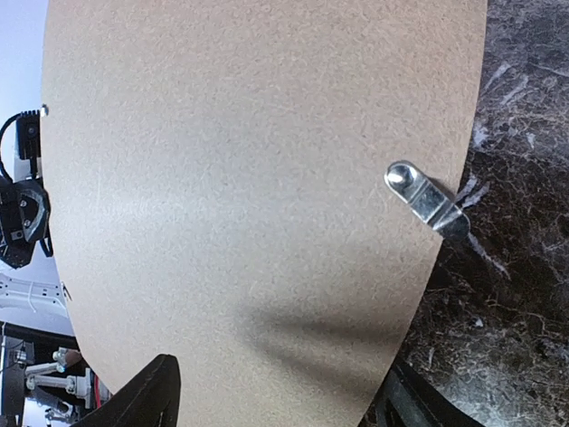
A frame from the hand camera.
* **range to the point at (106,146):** 145 millimetres.
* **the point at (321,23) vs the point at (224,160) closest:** The point at (321,23).
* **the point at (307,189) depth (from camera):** 87 millimetres.
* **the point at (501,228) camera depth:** 127 millimetres.
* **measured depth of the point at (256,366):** 114 millimetres.
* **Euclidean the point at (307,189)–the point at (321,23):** 47 millimetres.
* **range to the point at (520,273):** 114 millimetres.
